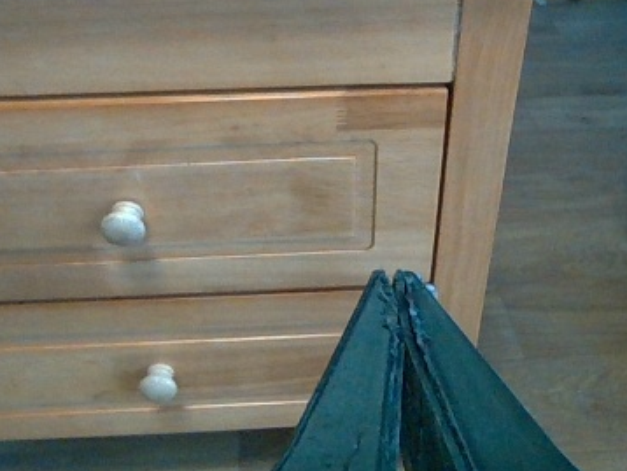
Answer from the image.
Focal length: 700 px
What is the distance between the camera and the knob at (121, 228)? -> 15.4 inches
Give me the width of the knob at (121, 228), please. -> 0.9 inches
